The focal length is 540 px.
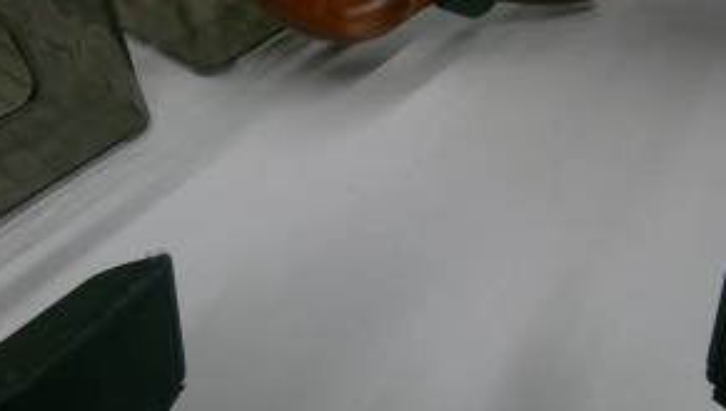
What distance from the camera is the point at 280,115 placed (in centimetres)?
22.1

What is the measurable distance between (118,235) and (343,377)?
89 mm

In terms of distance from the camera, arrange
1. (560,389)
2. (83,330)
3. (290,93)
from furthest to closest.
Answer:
1. (290,93)
2. (560,389)
3. (83,330)

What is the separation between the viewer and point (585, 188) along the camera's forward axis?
0.655 ft

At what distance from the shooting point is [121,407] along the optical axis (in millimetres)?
68

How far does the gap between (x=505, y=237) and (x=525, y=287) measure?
2.0 cm

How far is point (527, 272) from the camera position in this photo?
17.4cm

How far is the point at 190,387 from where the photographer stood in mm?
147

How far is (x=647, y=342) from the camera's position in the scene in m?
0.16

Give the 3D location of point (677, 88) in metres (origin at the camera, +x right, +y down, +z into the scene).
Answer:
(0.144, -0.054, 0.242)

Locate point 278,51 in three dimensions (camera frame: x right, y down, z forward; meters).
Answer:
(-0.037, -0.069, 0.249)

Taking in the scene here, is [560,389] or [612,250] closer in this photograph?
[560,389]

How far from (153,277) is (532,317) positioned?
0.12m

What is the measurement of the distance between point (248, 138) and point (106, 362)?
15.4cm

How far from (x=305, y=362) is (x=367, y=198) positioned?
0.213 ft

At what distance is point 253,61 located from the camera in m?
0.24

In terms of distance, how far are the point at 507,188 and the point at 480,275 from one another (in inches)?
1.64

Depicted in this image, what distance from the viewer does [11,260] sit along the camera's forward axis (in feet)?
0.57

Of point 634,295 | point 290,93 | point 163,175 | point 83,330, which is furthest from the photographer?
point 290,93

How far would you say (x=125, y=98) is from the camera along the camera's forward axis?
7.82 inches

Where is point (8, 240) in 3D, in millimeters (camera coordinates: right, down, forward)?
(-113, 11, 178)

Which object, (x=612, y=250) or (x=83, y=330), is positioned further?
(x=612, y=250)
